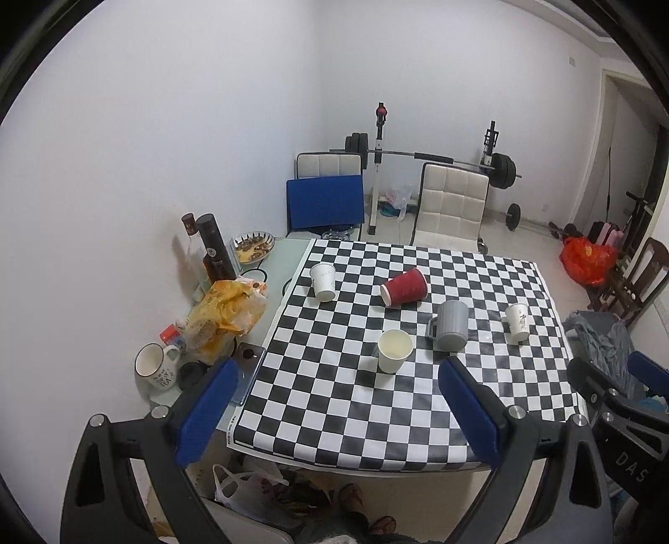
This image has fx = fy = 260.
Guess how far the surface at 418,370 is from the lens. Reply in plain English.
Judging by eye, the surface at 418,370 is 57 cm from the camera.
Guess how far the surface at 297,426 is from the lens. Reply in plain English.
Judging by eye, the surface at 297,426 is 49 cm from the camera.
Guess how far the surface at 258,146 is from the lens. Reply in plain English.
Judging by eye, the surface at 258,146 is 104 cm from the camera.
Guess how far the surface at 162,269 is from the lens. Reply in plain English.
Judging by eye, the surface at 162,269 is 60 cm from the camera.
Guess how far the surface at 533,251 is from the lens. Reply in plain English.
Judging by eye, the surface at 533,251 is 212 cm from the camera.
Guess how far the surface at 230,110 is from the lens. Reply in plain English.
Judging by eye, the surface at 230,110 is 76 cm from the camera.
